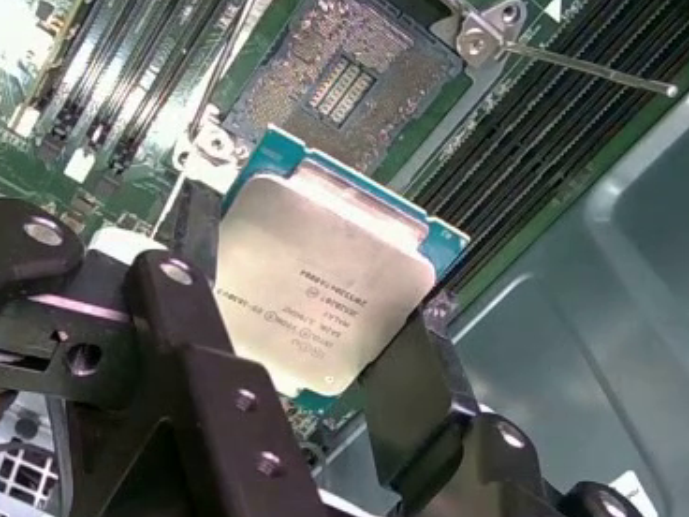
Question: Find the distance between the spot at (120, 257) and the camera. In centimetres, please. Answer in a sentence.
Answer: The camera is separated from the spot at (120, 257) by 11.6 cm.

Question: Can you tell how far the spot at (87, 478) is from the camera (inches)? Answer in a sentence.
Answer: The spot at (87, 478) has a depth from the camera of 3.8 in.

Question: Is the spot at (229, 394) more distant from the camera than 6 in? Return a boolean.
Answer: False

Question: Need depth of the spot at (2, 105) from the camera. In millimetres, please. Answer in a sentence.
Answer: Relative to the camera, the spot at (2, 105) sits at a depth of 232 mm.

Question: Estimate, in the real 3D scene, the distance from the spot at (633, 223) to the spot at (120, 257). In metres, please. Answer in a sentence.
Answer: The distance separating the spot at (633, 223) and the spot at (120, 257) is roughly 0.181 m.

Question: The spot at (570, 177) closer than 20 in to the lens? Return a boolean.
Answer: True

